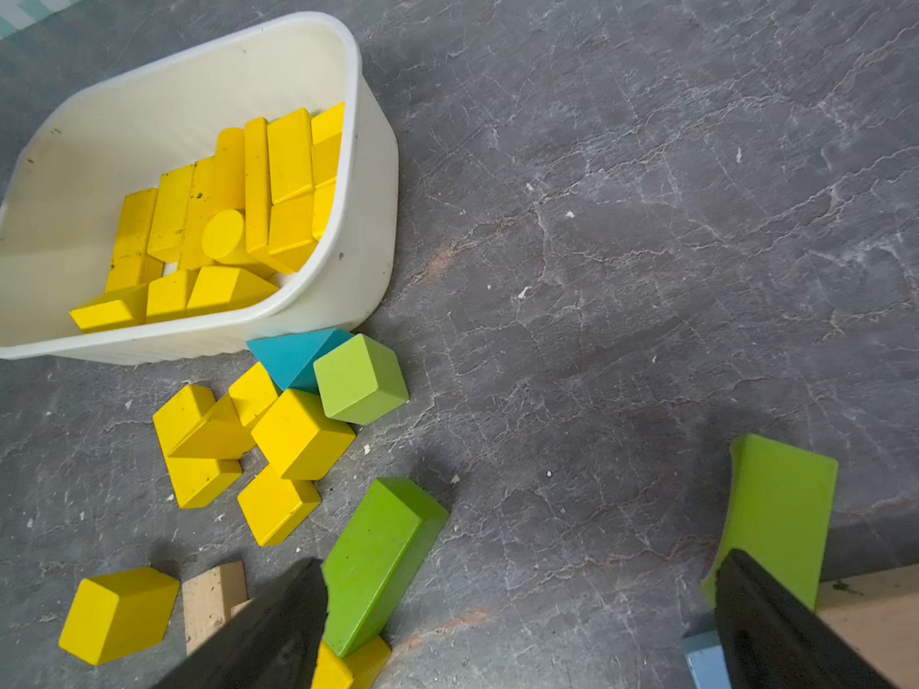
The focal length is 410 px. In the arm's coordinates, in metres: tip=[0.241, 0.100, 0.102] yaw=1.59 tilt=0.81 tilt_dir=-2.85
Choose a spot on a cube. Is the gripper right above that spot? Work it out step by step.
Cube: at (123, 605)
Going straight down, the gripper lands at: (573, 547)
Offset right in the image ≈ -0.220 m
Offset up in the image ≈ -0.031 m
Image right, in the arm's axes = (cos(yaw), sin(yaw)) = (cos(1.59), sin(1.59)) = (-0.019, 1.000)
Image up, in the arm's axes = (-sin(yaw), cos(yaw)) = (-1.000, -0.019)
Move = offset right · image right + offset up · image up = -0.220 · (-0.019, 1.000) + (-0.031) · (-1.000, -0.019) = (0.035, -0.219) m
Target = tip + move = (0.241, 0.100) + (0.035, -0.219) = (0.276, -0.119) m
Distance to move = √(0.035² + (-0.219)²) = 0.222 m
Lined up (within 0.02 m)? 0.222 ≥ 0.02, so no
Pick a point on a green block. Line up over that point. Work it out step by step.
Green block: at (784, 478)
Going straight down, the gripper lands at: (573, 547)
Offset right in the image ≈ 0.078 m
Offset up in the image ≈ 0.027 m
Image right, in the arm's axes = (cos(yaw), sin(yaw)) = (cos(1.59), sin(1.59)) = (-0.019, 1.000)
Image up, in the arm's axes = (-sin(yaw), cos(yaw)) = (-1.000, -0.019)
Move = offset right · image right + offset up · image up = 0.078 · (-0.019, 1.000) + 0.027 · (-1.000, -0.019) = (-0.028, 0.077) m
Target = tip + move = (0.241, 0.100) + (-0.028, 0.077) = (0.213, 0.177) m
Distance to move = √((-0.028)² + 0.077²) = 0.082 m
Lined up before the move (within 0.02 m)? 0.082 ≥ 0.02, so no
